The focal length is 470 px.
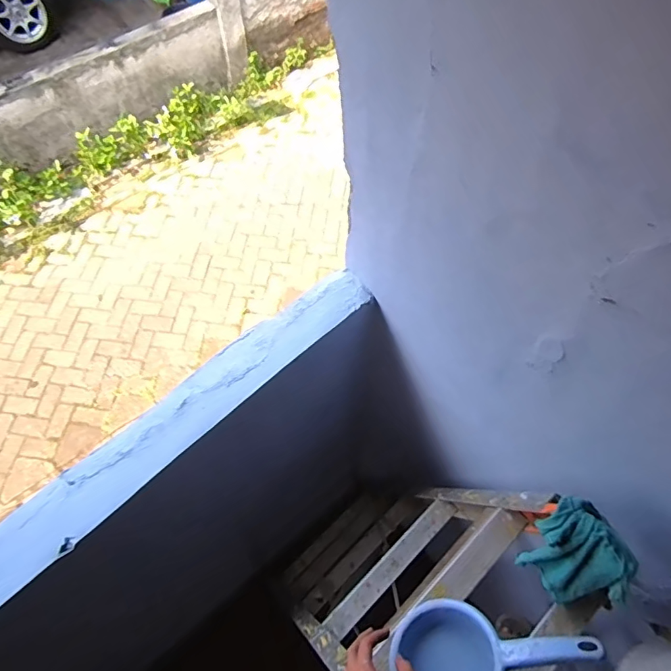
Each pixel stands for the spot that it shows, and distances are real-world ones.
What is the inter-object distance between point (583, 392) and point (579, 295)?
0.614 feet

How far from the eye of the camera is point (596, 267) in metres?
0.525

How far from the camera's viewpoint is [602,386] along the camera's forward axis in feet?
2.121

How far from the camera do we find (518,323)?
69.3 centimetres

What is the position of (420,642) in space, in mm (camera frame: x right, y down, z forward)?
(117, 423, 647)

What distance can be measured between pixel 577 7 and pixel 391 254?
491mm

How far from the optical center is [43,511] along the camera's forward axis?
90.9 cm

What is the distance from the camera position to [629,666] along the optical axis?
0.683m

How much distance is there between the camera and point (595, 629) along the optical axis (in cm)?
110.6

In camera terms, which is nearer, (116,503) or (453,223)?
(453,223)

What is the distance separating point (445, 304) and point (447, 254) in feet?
0.384

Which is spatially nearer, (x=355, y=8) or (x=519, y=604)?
(x=355, y=8)

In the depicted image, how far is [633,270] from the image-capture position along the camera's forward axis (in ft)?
1.615

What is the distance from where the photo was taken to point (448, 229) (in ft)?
2.266

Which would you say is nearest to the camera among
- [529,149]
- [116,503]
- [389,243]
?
[529,149]

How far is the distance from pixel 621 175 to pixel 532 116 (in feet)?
0.346

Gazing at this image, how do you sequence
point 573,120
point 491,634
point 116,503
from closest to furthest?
point 573,120 → point 491,634 → point 116,503

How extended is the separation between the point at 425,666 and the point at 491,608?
0.806m

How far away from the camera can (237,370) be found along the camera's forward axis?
3.184 feet

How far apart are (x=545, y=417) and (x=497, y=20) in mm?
603

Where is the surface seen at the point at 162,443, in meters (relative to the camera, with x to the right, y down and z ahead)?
(-0.350, 0.219, 0.948)

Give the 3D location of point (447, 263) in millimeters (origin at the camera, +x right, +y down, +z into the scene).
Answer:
(178, -115, 743)

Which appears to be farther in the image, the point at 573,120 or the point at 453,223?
the point at 453,223
